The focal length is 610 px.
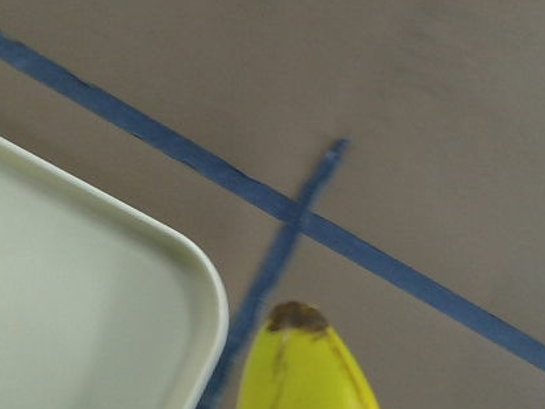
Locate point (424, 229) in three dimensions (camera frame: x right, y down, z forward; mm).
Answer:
(69, 11, 278)

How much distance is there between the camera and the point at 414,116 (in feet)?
0.921

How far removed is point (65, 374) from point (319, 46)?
177 mm

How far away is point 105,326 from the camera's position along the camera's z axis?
0.246 meters

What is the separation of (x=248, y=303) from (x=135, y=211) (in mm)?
62

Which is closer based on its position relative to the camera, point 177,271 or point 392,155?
point 177,271

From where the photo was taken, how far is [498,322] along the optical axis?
0.281 meters

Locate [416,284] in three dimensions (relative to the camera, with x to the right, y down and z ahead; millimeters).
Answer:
(65, 36, 275)

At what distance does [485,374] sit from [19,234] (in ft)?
0.695

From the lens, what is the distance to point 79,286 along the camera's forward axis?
24.6 centimetres

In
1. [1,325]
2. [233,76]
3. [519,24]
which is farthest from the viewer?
[519,24]

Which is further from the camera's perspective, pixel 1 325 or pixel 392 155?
pixel 392 155

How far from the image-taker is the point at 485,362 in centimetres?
27.8

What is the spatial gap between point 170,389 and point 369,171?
12.8cm

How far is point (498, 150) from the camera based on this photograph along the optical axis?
0.941 feet

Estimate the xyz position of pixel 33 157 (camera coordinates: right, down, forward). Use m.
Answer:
(-0.095, -0.019, 0.242)

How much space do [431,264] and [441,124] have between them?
0.064 m

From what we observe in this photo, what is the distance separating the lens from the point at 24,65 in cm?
25.2

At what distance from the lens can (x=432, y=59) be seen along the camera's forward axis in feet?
0.932

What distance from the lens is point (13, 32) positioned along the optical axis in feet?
0.828

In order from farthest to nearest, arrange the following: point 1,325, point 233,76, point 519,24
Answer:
point 519,24, point 233,76, point 1,325

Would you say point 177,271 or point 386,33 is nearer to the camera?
point 177,271
